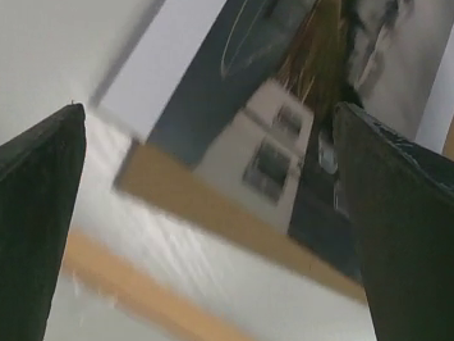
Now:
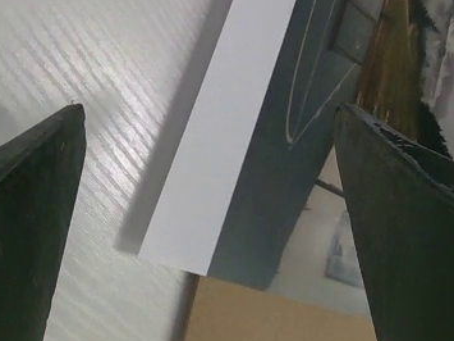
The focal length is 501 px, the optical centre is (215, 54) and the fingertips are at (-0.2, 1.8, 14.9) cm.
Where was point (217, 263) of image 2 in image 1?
[155, 138]
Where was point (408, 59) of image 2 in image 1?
[337, 46]
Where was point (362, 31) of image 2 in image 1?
[296, 13]
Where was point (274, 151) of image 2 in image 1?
[208, 78]
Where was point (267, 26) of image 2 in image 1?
out of view
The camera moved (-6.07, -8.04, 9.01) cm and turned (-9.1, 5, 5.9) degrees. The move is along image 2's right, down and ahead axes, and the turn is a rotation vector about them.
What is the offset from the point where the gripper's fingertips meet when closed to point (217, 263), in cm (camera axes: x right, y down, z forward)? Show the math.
Match in image 1: (155, 138)
Lens distortion: small
Without the rotation = (155, 138) rotated by (9.1, -5, -5.9) degrees = (116, 66)
Disparity in y = 66 - 263 = -197 px
Pixels from centre = 66 - 54 = 12 px
Depth = (focal length * move down - pixels from centre * move ahead) / disparity = (501 * (-8.04) - 12 * 9.01) / (-197) = (-4028.04 - 108.12) / (-197) = -4136.16 / (-197) = 21.0 cm
Right of the camera = (x - centre x) * depth / focal length = (217 - 215) * 21.0 / 501 = 0.1 cm
Down from the camera = (y - centre y) * depth / focal length = (263 - 54) * 21.0 / 501 = 8.8 cm
Offset = (right, down, depth) - fingertips = (0.1, 8.8, 21.0) - (-0.2, 1.8, 14.9) = (0.3, 7.0, 6.1) cm
Between the fingers? no
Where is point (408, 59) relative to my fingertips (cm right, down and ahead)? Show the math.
Match in image 1: (337, 46)
Lens distortion: small
Without the rotation = (337, 46) rotated by (9.1, -5, -5.9) degrees = (288, -44)
Disparity in x = 288 - 408 = -120 px
Pixels from centre = 288 - 215 = 73 px
Depth = (focal length * move right - pixels from centre * move ahead) / disparity = (501 * (-6.07) - 73 * 9.01) / (-120) = (-3041.07 - 657.73) / (-120) = -3698.8 / (-120) = 30.8 cm
Right of the camera = (x - centre x) * depth / focal length = (408 - 215) * 30.8 / 501 = 11.9 cm
Down from the camera = (y - centre y) * depth / focal length = (59 - 54) * 30.8 / 501 = 0.3 cm
Offset = (right, down, depth) - fingertips = (11.9, 0.3, 30.8) - (-0.2, 1.8, 14.9) = (12.1, -1.5, 15.9) cm
Between the fingers? no
